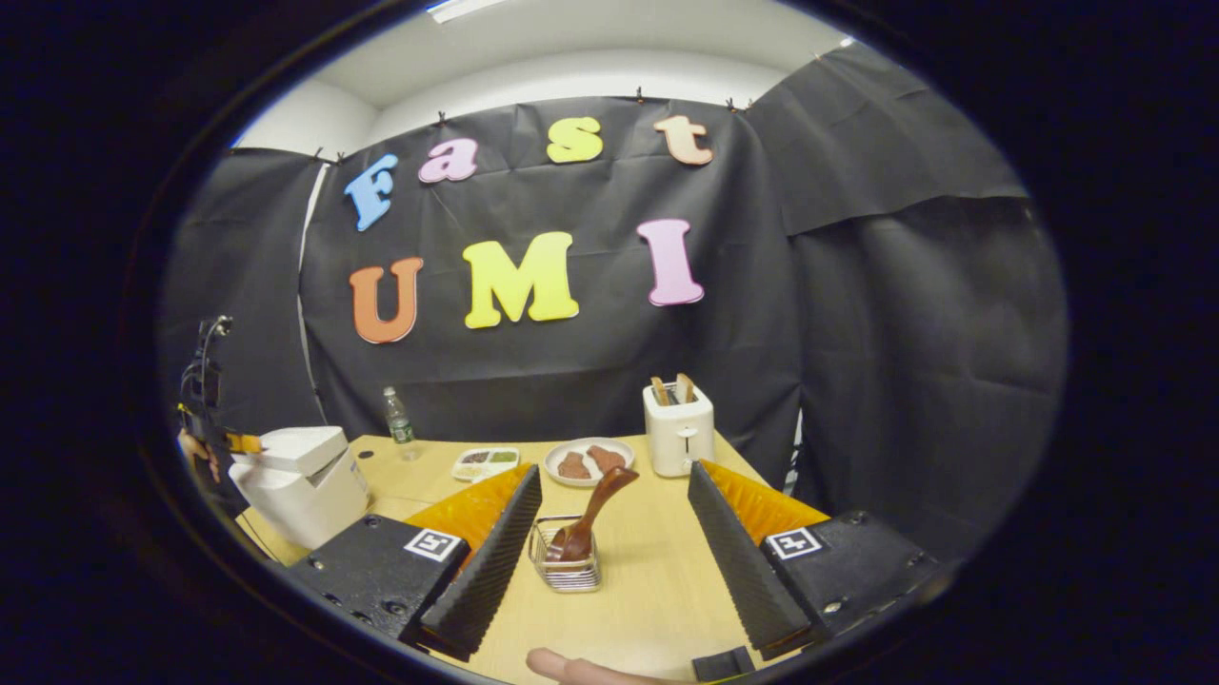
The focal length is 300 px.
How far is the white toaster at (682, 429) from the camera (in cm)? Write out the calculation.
Physical size ≈ 12.9 cm
Edge pixels: (646, 431), (713, 428)
Size in pixels = √((713 - 646)² + (431 - 428)²) = 67 px
Depth = focal length · physical size / size in pixels = 300 · 12.9 / 67 = 57.8 cm
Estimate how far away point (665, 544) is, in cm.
36.9
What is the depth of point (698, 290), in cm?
88.4
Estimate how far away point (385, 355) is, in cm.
82.4
